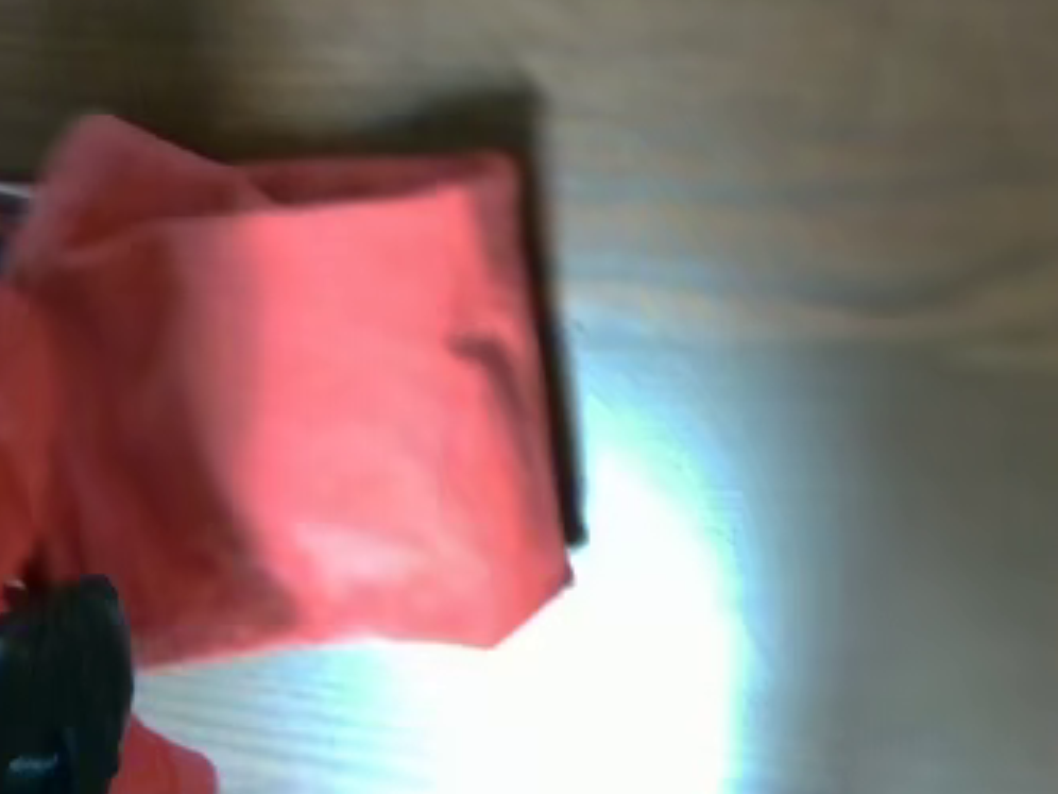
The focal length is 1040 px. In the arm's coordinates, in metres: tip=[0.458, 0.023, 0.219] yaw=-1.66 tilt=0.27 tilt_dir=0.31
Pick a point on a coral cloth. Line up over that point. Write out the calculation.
Coral cloth: at (218, 419)
Where the gripper would land: (712, 255)
Gap right in the image ≈ -0.143 m
Gap up in the image ≈ -0.046 m
Image right, in the arm's axes = (cos(yaw), sin(yaw)) = (cos(-1.66), sin(-1.66)) = (-0.089, -0.996)
Image up, in the arm's axes = (-sin(yaw), cos(yaw)) = (0.996, -0.089)
Move = gap right × image right + gap up × image up = -0.143 × (-0.089, -0.996) + (-0.046) × (0.996, -0.089) = (-0.033, 0.147) m
New position = tip + move = (0.458, 0.023) + (-0.033, 0.147) = (0.425, 0.170) m
Length of the move = √((-0.033)² + 0.147²) = 0.151 m
Lined up to begin with (within 0.02 m)? 0.151 ≥ 0.02, so no
